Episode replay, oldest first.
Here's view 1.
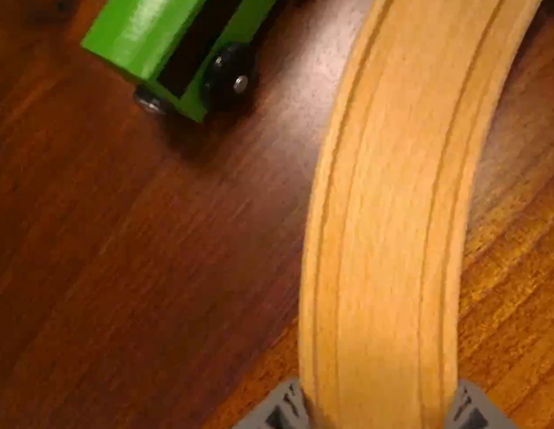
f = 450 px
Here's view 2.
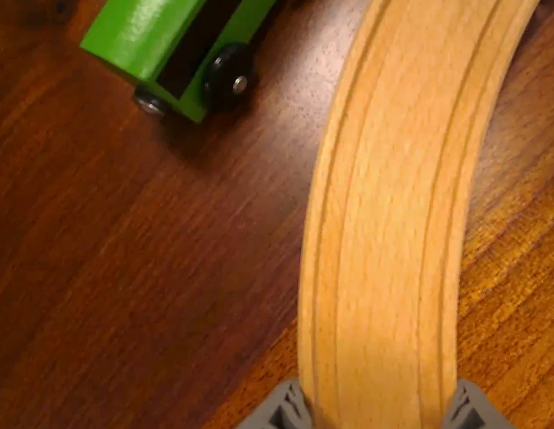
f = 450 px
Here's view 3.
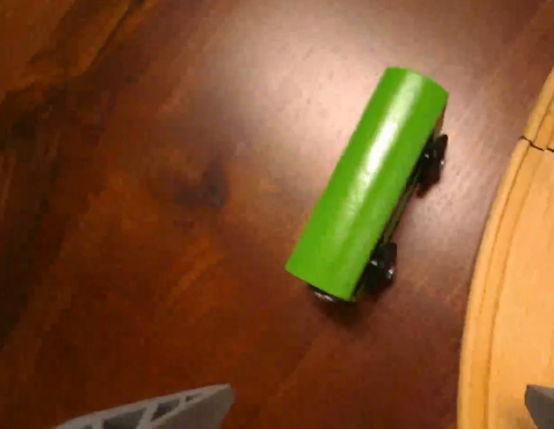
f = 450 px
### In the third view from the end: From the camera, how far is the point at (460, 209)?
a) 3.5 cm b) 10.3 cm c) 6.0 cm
b) 10.3 cm

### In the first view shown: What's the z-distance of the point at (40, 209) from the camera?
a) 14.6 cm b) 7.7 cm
a) 14.6 cm

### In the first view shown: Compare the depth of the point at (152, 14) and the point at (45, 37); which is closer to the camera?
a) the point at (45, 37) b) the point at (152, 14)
b) the point at (152, 14)

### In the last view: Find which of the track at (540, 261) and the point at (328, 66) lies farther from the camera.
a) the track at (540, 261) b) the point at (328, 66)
b) the point at (328, 66)

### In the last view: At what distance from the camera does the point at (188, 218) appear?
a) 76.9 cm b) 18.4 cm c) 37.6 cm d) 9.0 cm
b) 18.4 cm

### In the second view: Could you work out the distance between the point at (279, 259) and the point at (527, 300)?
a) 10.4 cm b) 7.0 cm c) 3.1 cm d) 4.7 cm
b) 7.0 cm

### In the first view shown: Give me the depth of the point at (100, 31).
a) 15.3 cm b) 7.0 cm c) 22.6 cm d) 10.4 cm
d) 10.4 cm

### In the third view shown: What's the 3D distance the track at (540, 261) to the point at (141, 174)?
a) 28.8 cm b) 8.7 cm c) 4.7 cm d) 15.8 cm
d) 15.8 cm

